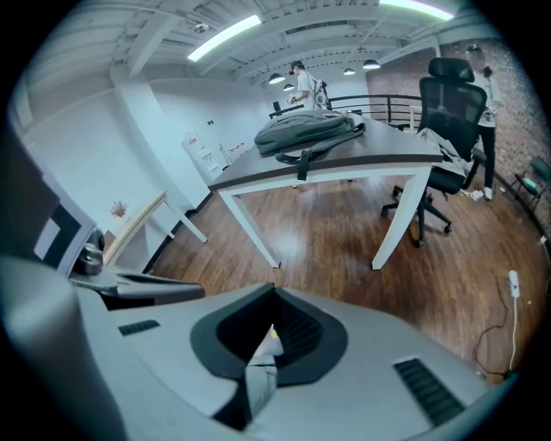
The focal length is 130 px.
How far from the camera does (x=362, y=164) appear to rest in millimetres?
305

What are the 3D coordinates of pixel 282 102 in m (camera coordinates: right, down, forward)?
(0.282, -4.395, 3.852)

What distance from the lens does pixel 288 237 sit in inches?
45.33

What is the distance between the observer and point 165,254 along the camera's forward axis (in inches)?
62.27

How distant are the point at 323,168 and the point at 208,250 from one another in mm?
1442

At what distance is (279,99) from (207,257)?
5629mm

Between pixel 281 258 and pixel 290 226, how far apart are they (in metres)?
0.343

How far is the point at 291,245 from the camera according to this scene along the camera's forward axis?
1.086 m

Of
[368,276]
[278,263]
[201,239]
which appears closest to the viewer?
[368,276]

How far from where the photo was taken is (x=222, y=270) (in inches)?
43.54

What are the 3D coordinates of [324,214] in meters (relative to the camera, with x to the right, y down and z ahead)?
(0.479, -0.047, 1.216)

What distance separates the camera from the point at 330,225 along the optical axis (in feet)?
3.607

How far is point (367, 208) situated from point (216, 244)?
5.378ft

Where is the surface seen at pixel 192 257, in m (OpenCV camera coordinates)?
(-0.997, 0.461, 1.359)

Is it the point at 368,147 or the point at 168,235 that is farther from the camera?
the point at 168,235

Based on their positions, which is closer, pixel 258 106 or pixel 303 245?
pixel 303 245

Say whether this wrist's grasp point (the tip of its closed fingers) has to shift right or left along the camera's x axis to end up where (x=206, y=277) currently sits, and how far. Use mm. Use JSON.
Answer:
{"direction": "left", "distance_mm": 659}

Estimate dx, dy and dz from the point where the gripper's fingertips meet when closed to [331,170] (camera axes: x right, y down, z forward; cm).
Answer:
(17.1, -19.4, 24.3)

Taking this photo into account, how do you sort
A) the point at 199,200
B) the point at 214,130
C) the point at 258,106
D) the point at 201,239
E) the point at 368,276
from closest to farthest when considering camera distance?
the point at 368,276
the point at 201,239
the point at 199,200
the point at 214,130
the point at 258,106

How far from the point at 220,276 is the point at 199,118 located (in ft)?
10.907

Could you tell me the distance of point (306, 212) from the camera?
51.41 inches

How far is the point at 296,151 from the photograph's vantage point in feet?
1.428

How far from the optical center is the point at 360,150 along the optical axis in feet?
1.020

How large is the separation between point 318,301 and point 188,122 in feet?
11.286

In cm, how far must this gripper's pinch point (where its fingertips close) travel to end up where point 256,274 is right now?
96.9

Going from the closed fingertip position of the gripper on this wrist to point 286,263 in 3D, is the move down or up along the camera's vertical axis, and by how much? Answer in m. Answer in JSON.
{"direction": "down", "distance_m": 0.301}

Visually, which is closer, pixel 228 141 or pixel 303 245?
pixel 303 245
